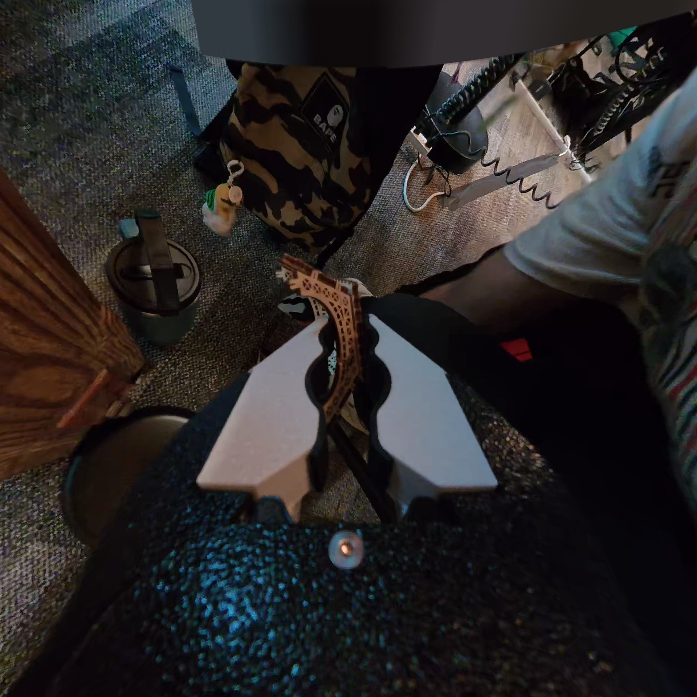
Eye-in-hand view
From the lens, the spot at <155, 387> is about 56.2 centimetres away.
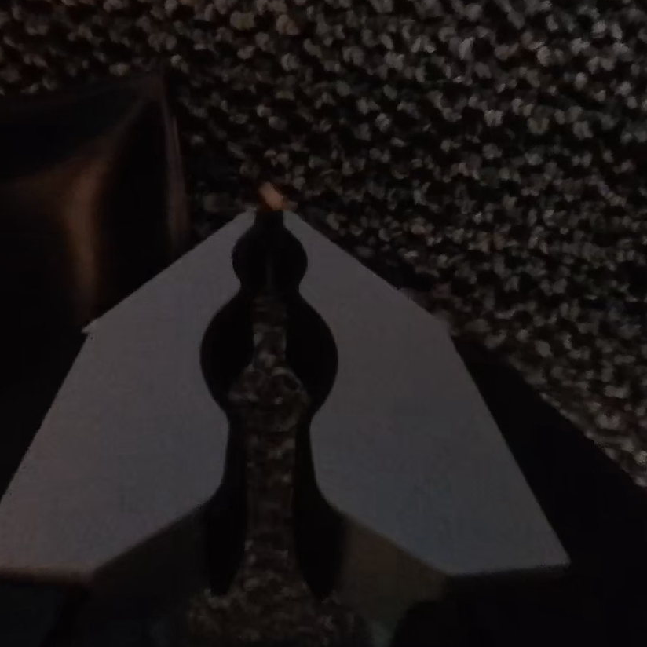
From the lens, the spot at <388, 304> is about 10.2 centimetres away.
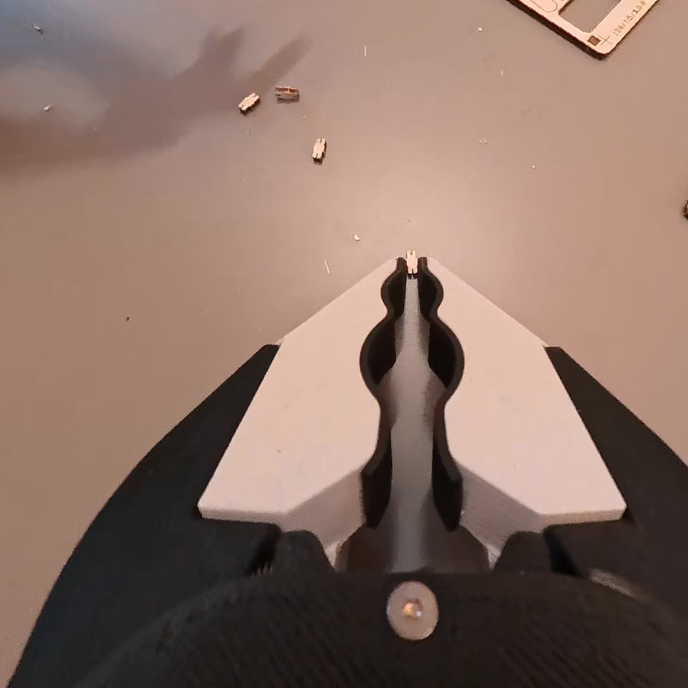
From the lens, the spot at <200, 40> is about 18.0 centimetres away.
